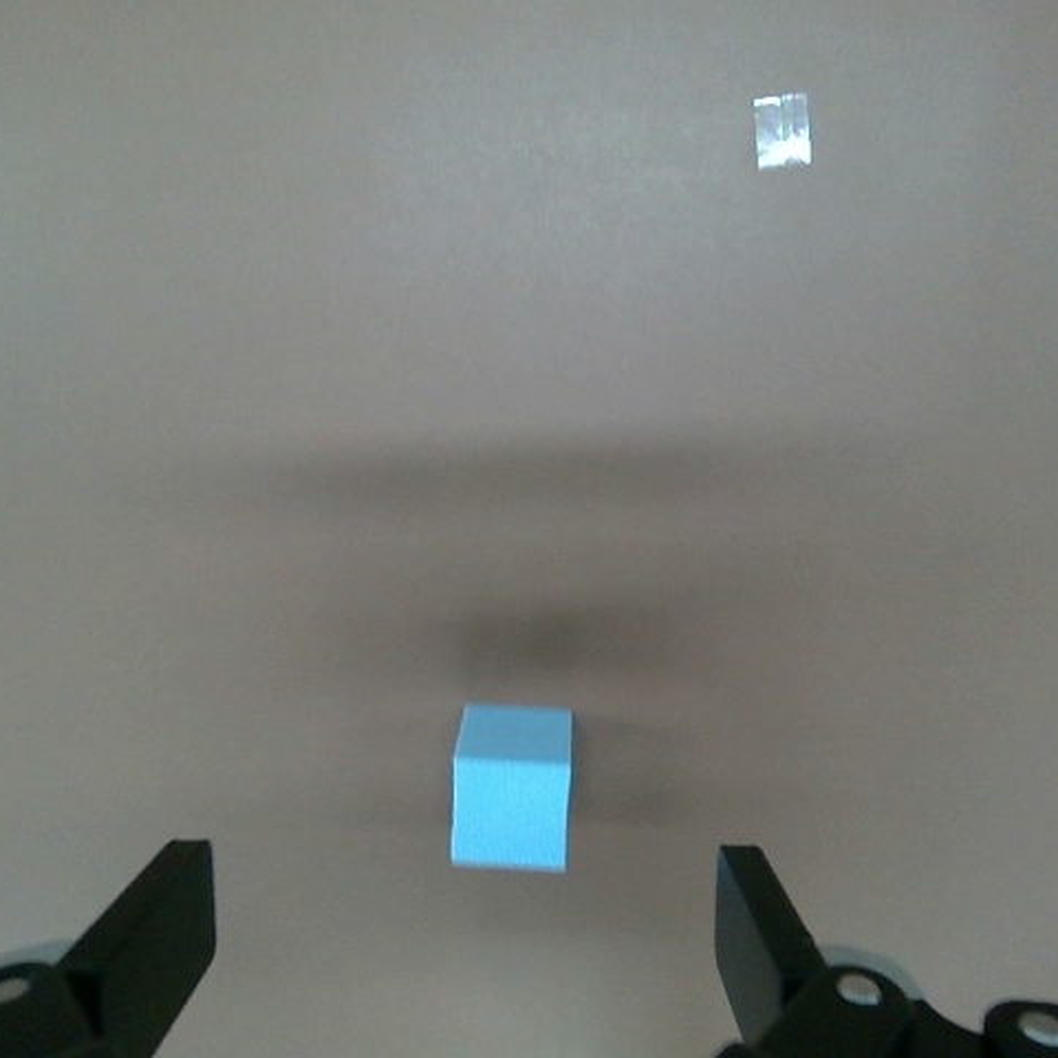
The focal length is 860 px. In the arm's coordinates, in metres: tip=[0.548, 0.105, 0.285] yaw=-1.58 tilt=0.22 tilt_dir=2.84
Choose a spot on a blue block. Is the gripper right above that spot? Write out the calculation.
Blue block: pixel (512, 770)
Going straight down, the gripper lands at: (538, 493)
Gap right in the picture ~ -0.012 m
Gap up in the picture ~ -0.125 m
Picture right, in the arm's axes = (cos(yaw), sin(yaw)) = (cos(-1.58), sin(-1.58)) = (-0.009, -1.000)
Picture up, in the arm's axes = (-sin(yaw), cos(yaw)) = (1.000, -0.009)
Move = gap right * picture right + gap up * picture up = -0.012 * (-0.009, -1.000) + (-0.125) * (1.000, -0.009) = (-0.125, 0.013) m
Goal = tip + move = (0.548, 0.105) + (-0.125, 0.013) = (0.423, 0.118) m
Distance to move = sqrt((-0.125)**2 + 0.013**2) = 0.126 m
Lined up (within 0.02 m)? 0.126 >= 0.02, so no
